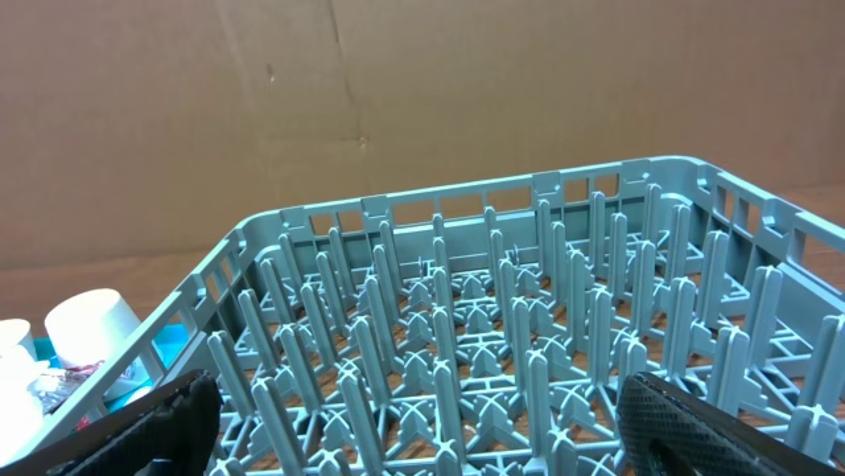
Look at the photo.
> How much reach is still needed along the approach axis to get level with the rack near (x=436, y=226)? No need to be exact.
Around 364mm.
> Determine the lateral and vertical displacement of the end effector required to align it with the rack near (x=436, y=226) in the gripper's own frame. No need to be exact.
Right by 16mm, down by 116mm.
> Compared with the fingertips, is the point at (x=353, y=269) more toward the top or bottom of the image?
Top.
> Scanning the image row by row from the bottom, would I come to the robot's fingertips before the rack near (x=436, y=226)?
Yes.
